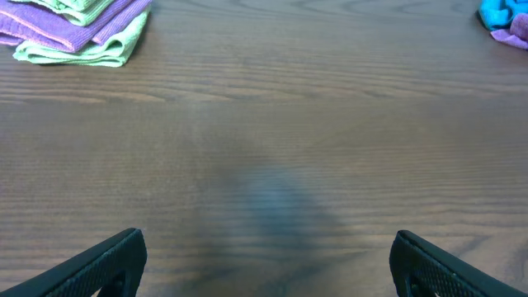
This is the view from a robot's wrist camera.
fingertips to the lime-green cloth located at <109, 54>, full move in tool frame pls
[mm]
182 mm left, 35 mm up, 255 mm forward.

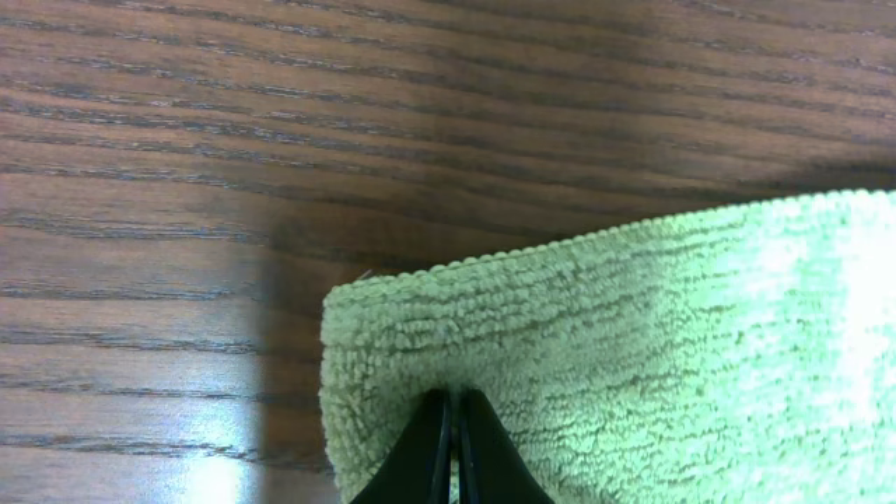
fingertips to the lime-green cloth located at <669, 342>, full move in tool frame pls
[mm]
48 mm right, 11 mm up, 9 mm forward.

